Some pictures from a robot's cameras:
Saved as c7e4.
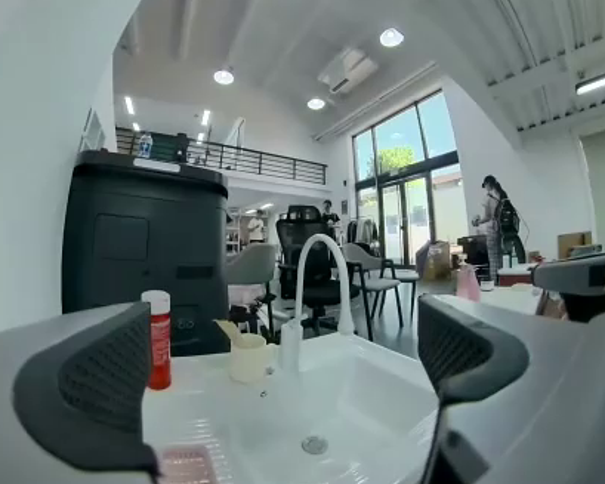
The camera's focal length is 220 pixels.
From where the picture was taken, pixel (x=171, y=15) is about 310 centimetres away.
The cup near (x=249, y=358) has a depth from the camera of 49 centimetres.
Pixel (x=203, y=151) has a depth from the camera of 533 centimetres.
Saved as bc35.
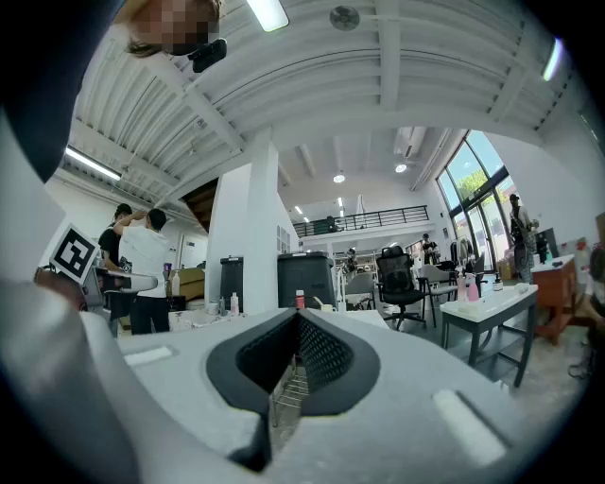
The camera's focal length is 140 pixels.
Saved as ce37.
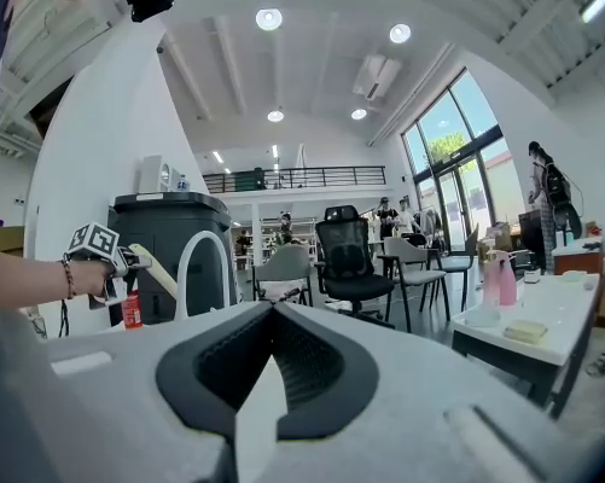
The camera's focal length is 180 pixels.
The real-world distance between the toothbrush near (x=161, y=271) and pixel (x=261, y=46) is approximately 596 centimetres.
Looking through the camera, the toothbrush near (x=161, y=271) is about 40 centimetres away.
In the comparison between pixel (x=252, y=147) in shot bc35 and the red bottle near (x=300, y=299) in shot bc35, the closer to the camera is the red bottle near (x=300, y=299) in shot bc35.
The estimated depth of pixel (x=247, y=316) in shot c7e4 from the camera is 121 centimetres.
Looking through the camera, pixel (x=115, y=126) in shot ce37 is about 103 centimetres away.
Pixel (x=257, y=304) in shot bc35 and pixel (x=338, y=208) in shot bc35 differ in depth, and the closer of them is pixel (x=257, y=304) in shot bc35.
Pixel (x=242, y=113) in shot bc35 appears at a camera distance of 130 centimetres.
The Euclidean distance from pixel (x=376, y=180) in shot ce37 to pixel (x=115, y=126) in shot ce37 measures 744 centimetres.
